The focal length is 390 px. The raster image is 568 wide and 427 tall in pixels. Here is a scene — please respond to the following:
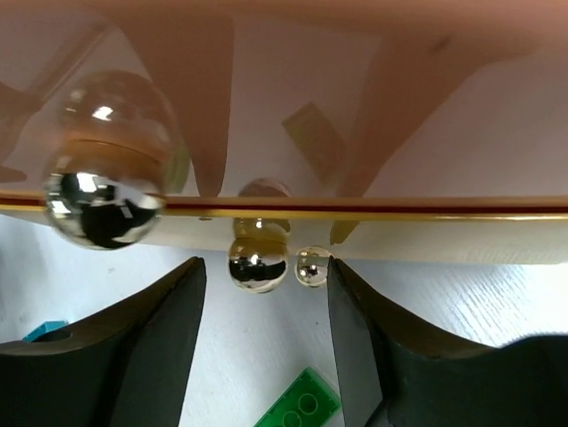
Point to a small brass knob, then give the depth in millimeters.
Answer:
[257,262], 137 millimeters

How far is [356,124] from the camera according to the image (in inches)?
2.96

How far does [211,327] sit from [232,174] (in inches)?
8.63

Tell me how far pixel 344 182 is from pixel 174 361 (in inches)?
2.63

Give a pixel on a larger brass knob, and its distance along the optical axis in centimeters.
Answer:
(103,204), 7.4 centimeters

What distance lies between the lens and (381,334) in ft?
0.258

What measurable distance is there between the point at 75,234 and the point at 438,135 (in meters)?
0.074

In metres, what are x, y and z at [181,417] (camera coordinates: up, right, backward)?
(-0.152, -0.076, -0.285)

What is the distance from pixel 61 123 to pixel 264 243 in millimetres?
77

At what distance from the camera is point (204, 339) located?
292 mm

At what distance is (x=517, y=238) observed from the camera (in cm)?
13.3

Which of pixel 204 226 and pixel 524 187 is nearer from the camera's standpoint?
pixel 524 187

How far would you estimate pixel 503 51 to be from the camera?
0.056m

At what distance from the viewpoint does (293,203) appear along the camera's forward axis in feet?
0.378

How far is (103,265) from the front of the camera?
1.121 feet

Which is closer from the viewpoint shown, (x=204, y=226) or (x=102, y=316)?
(x=102, y=316)

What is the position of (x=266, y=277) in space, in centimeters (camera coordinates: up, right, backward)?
(-2.3, -0.6, -14.0)

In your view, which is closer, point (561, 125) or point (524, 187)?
point (561, 125)

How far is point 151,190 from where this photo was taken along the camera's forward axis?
7.8 cm
